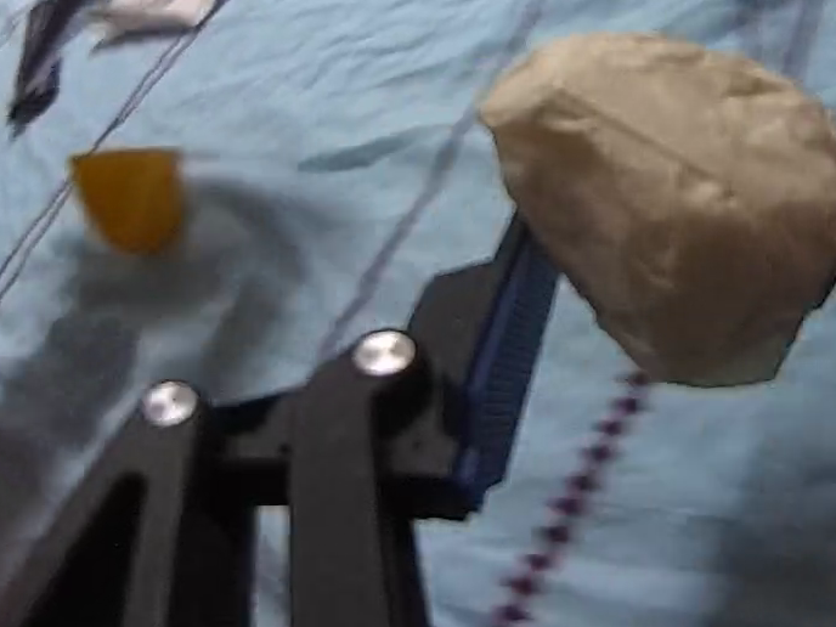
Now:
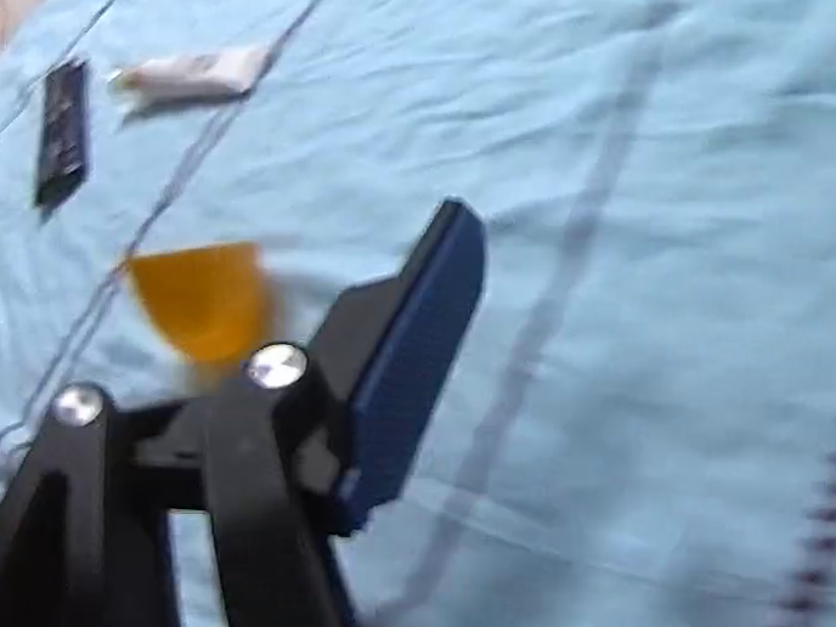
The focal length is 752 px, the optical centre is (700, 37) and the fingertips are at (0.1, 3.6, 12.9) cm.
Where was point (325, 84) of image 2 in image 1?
[264, 21]
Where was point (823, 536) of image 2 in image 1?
[598, 446]
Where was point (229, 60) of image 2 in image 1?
out of view
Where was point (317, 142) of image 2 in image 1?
[250, 71]
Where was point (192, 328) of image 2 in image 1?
[120, 222]
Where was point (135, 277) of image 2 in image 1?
[78, 178]
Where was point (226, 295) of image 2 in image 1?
[150, 194]
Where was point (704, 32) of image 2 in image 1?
out of view
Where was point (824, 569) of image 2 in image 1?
[592, 476]
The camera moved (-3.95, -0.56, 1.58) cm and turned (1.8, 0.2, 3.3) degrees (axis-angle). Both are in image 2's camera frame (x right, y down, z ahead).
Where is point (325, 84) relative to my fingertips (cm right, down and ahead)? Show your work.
Same point in image 1: (264, 21)
Lens distortion: too large to triangulate
Estimated depth ≈ 25.2 cm
Right of the camera ≈ -13.9 cm
Down from the camera ≈ 1.7 cm
From the fingertips = (right, down, depth) - fingertips = (-13.9, 1.7, 25.2) - (0.1, 3.6, 12.9) = (-14.0, -1.9, 12.3) cm
Would the fingertips close on that exact spot? no
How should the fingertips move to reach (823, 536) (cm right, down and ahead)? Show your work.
Same point in image 1: (598, 446)
Lens distortion: too large to triangulate
Estimated depth ≈ 11.9 cm
Right of the camera ≈ 2.3 cm
Down from the camera ≈ 9.6 cm
From the fingertips = (right, down, depth) - fingertips = (2.3, 9.6, 11.9) - (0.1, 3.6, 12.9) = (2.2, 6.0, -1.0) cm
Would the fingertips close on that exact spot? no
